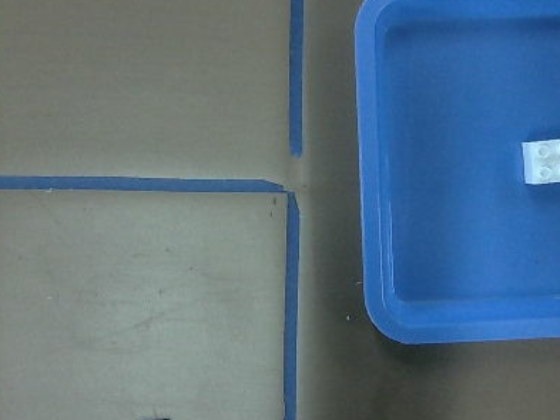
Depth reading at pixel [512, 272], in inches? 20.1 in.
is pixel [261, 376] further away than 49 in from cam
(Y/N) N.
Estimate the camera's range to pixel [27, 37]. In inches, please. 20.0 in.
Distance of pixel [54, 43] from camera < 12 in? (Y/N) N.
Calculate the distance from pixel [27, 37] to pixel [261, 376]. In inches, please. 12.4 in.
